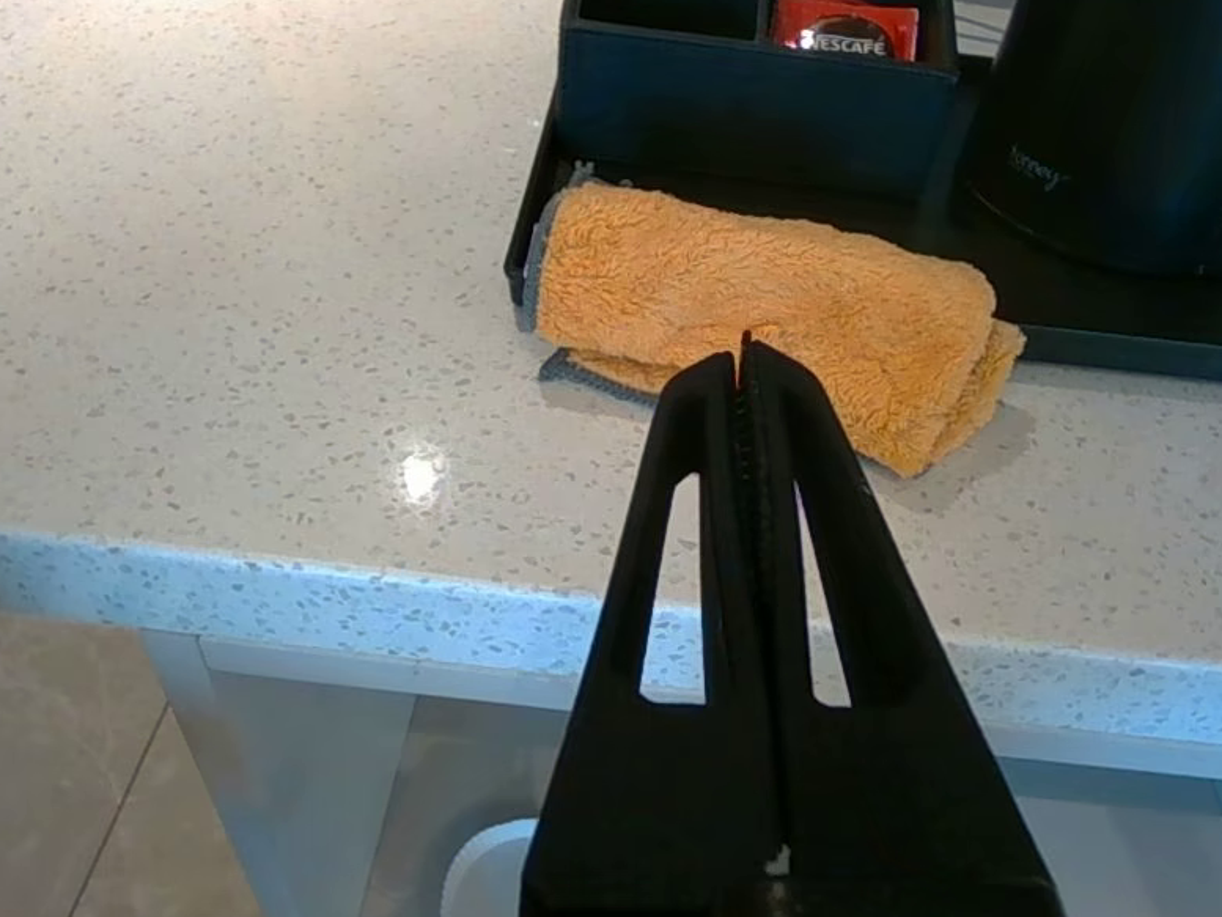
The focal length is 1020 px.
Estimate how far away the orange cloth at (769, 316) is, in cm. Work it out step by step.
Physical size ≈ 15.3 cm
Endpoints: (544, 245), (1001, 391)
Size in pixels = √((1001 − 544)² + (391 − 245)²) = 480 px
Depth = focal length × physical size / size in pixels = 1020 × 15.3 / 480 = 32.5 cm
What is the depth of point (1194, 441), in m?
0.354
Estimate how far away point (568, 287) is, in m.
0.314
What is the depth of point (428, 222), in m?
0.397
